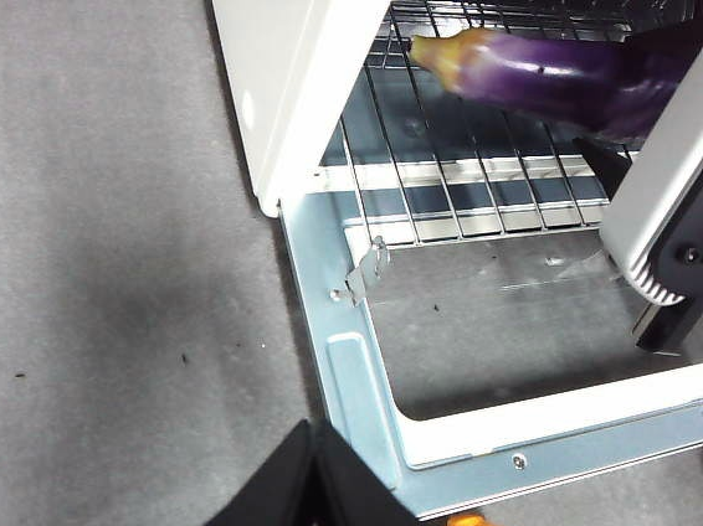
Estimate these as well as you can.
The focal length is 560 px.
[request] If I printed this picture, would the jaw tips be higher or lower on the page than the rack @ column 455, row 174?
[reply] Lower
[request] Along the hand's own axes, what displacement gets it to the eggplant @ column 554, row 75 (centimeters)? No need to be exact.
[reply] 11 cm to the right, 8 cm up, 17 cm forward
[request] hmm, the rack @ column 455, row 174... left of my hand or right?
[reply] Right
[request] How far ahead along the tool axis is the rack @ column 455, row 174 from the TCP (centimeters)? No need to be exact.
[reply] 22 cm
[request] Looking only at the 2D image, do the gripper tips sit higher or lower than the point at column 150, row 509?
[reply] Higher
